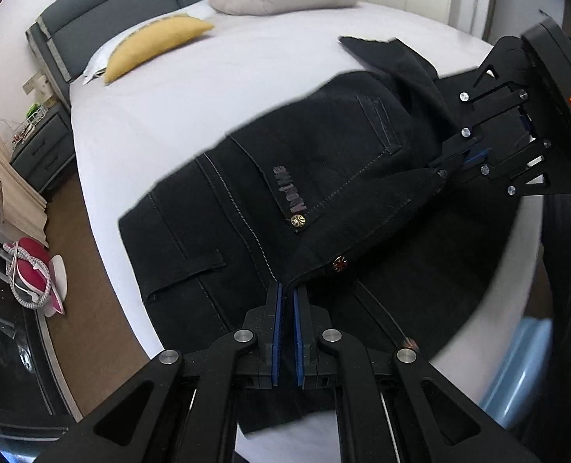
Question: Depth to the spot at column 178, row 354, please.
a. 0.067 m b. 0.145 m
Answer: a.

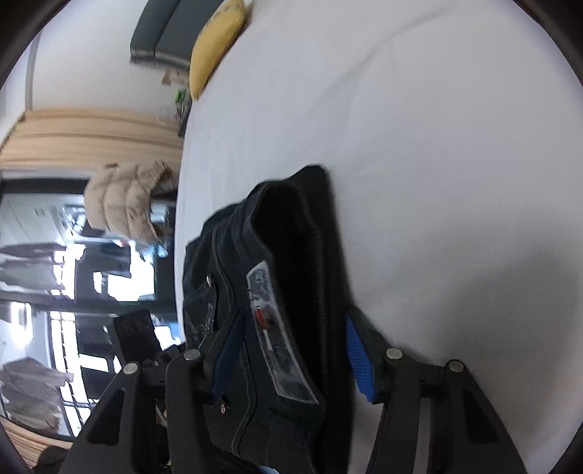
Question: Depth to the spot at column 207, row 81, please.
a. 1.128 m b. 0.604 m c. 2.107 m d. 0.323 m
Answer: b.

